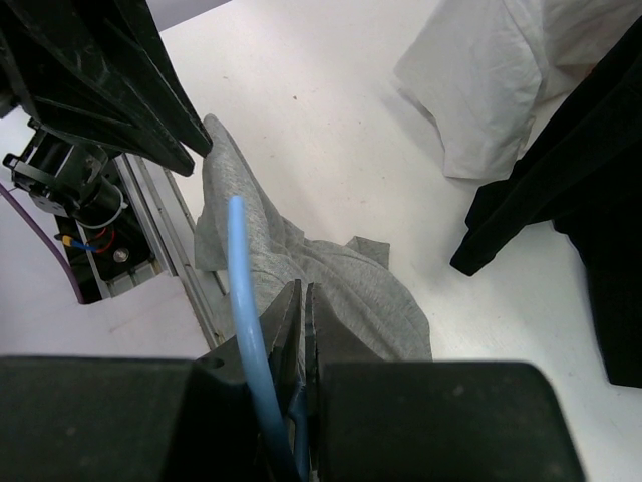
(1) please estimate depth for the spot at pixel column 166, row 191
Solution: 21.3 inches
(2) does the camera sit more than 3 inches from the spot at pixel column 158, row 74
Yes or no?
Solution: Yes
(3) Tell which is farther away: the spot at pixel column 137, row 104 or the spot at pixel column 319, row 26.
Solution: The spot at pixel column 319, row 26
(4) Which is nearest the camera out of the spot at pixel column 540, row 336 and the spot at pixel column 452, row 192?
Solution: The spot at pixel column 540, row 336
(5) How much distance separates the camera from the spot at pixel column 287, row 27?
Solution: 25.1 inches
(6) Determine the distance from the spot at pixel column 137, row 104 to the spot at pixel column 158, row 74.
Solution: 0.8 inches
(7) I need the actual distance from the spot at pixel column 452, row 192 to the spot at pixel column 319, row 26, not the on-screen one.
Solution: 14.1 inches
